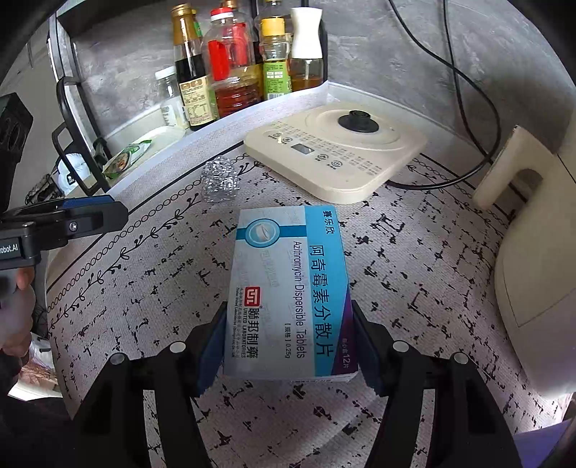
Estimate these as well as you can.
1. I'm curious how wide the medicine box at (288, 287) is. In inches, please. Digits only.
2.4
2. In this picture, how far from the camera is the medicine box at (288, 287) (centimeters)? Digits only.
10.8
